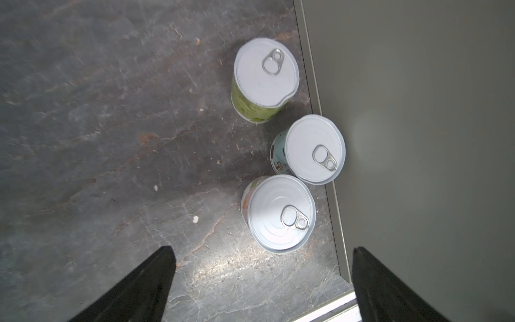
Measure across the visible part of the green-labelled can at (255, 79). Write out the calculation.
Physical size ≈ 7.6 cm
Edge pixels: (232, 76), (298, 86)
Apparent size = √((298 - 232)² + (86 - 76)²) = 67 px
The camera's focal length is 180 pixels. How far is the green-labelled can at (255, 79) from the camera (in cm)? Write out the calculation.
Distance from the camera = focal length × physical size / apparent size = 180 × 7.6 / 67 = 20.4 cm
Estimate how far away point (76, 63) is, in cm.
21.2
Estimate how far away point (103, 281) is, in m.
0.197
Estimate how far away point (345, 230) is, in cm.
24.2
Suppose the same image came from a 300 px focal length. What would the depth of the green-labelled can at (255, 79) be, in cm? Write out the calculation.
Distance from the camera = focal length × physical size / apparent size = 300 × 7.6 / 67 = 34.0 cm
